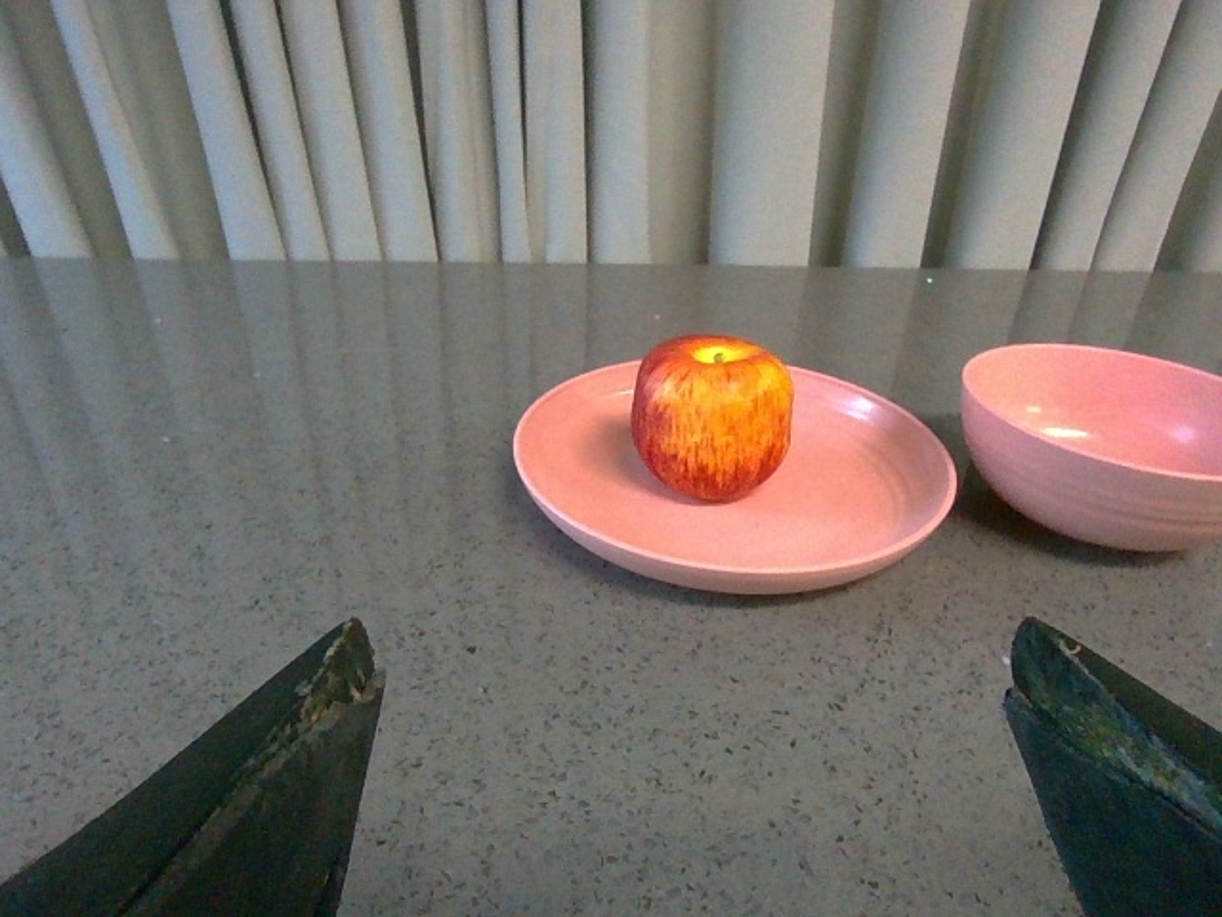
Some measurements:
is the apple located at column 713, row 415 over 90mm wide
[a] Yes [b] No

[b] No

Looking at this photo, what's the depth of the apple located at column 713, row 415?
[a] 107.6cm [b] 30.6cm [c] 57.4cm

[b] 30.6cm

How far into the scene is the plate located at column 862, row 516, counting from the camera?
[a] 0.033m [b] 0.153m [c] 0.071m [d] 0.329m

[d] 0.329m

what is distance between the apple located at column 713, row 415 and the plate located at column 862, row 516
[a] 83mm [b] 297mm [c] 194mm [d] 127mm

[a] 83mm

